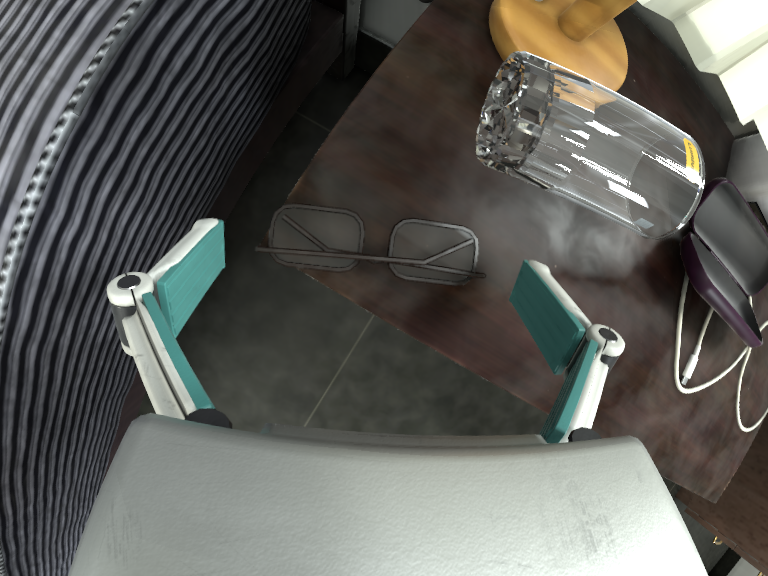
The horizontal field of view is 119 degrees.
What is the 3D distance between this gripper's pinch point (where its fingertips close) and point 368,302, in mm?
35

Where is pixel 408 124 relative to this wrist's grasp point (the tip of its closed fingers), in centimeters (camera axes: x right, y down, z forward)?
(1.8, -7.8, 1.9)

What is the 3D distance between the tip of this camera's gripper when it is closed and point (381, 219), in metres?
0.033

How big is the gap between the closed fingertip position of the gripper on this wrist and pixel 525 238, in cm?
9.5

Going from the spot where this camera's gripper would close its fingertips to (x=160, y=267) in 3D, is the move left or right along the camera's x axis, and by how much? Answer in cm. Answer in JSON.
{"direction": "left", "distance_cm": 7.4}

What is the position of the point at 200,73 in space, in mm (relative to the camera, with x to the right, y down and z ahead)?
(-124, -145, 199)

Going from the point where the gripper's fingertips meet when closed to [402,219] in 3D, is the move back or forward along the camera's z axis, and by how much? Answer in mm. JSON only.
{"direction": "forward", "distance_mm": 22}

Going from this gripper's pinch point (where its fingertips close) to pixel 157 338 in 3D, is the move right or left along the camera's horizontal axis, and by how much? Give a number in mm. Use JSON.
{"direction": "left", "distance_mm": 57}

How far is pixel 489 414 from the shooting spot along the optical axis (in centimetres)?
71.2

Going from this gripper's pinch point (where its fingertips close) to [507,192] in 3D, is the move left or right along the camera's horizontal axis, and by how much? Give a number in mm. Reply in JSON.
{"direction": "right", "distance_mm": 76}

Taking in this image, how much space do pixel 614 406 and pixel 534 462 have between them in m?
0.240

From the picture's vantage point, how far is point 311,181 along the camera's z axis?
0.188 m

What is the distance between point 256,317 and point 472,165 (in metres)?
0.534

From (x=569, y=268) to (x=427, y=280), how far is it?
0.309 ft

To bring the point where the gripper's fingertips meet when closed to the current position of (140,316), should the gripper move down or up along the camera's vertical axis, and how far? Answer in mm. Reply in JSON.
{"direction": "down", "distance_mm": 22}

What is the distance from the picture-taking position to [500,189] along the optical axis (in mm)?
201

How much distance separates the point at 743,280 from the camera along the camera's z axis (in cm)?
23.1

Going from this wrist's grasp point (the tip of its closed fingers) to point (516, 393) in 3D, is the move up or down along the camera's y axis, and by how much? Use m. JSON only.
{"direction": "down", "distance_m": 0.080}

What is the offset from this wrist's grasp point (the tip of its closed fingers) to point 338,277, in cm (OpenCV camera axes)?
(-2.0, 0.7, 2.4)

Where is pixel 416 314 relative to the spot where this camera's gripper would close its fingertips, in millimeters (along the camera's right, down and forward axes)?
(22, 28, 31)
